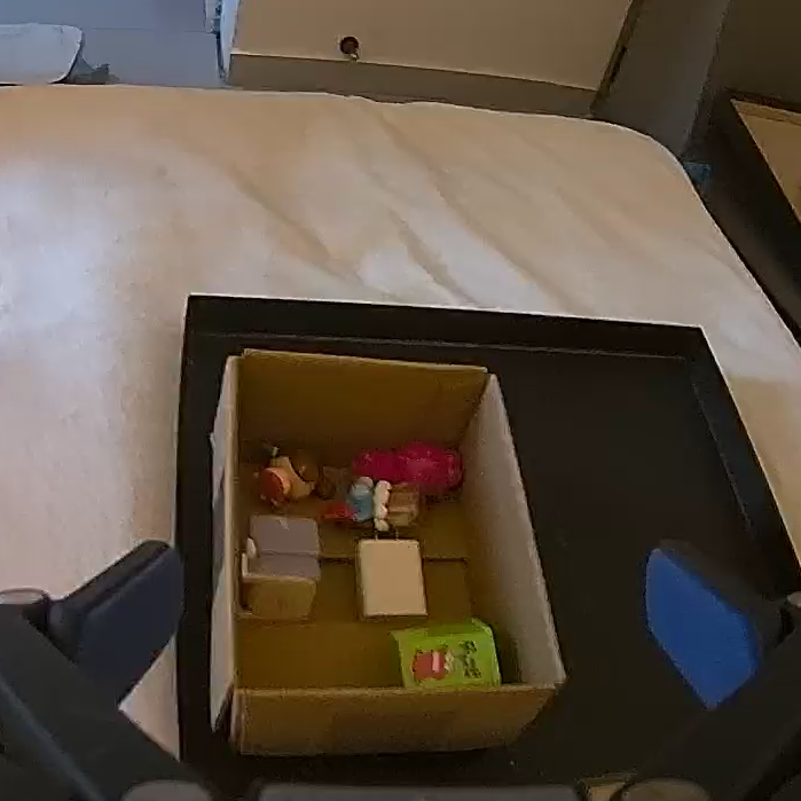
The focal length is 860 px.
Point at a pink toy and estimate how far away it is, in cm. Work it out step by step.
Location: (436, 468)
Edge pixels: (360, 452), (461, 478)
Span in the image = √((461 − 360)² + (478 − 452)²) = 104 px
Real span ≈ 6.4 cm
Distance from the camera = focal length × real span / span in the image = 860 × 6.4 / 104 = 52.9 cm
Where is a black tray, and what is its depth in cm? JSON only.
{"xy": [633, 447], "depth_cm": 62.8}
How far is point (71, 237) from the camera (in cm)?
66.3
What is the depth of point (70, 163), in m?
0.736
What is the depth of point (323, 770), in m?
0.404
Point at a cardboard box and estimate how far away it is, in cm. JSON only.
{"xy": [321, 400], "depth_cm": 49.9}
